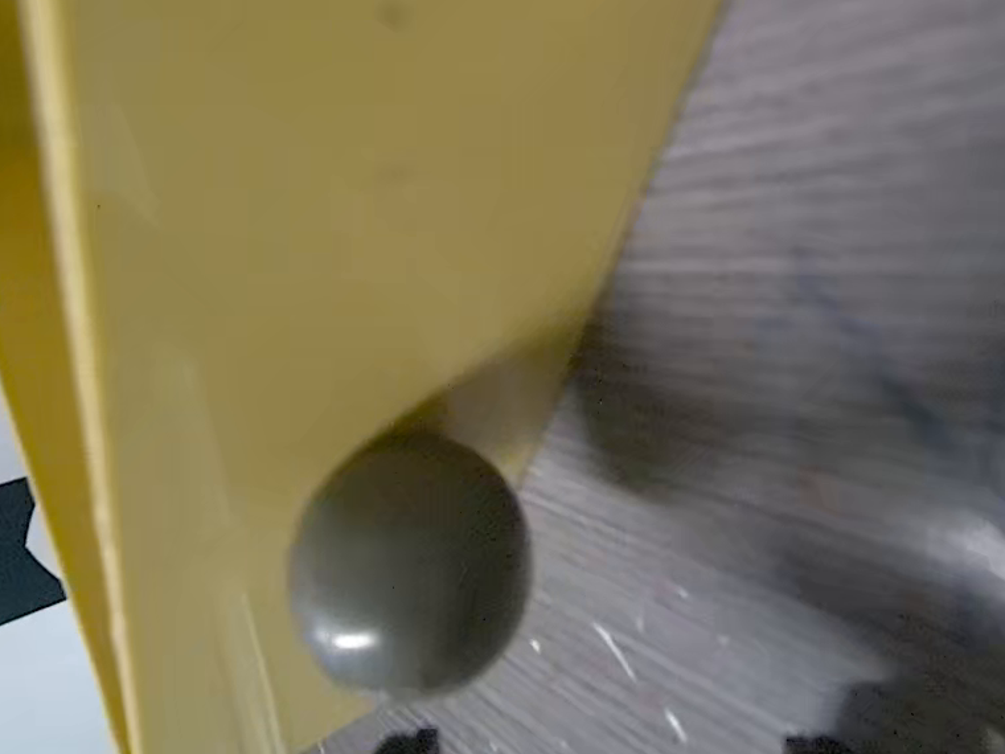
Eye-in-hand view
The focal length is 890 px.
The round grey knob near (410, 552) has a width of 0.026 m.
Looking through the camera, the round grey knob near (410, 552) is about 0.096 m away.
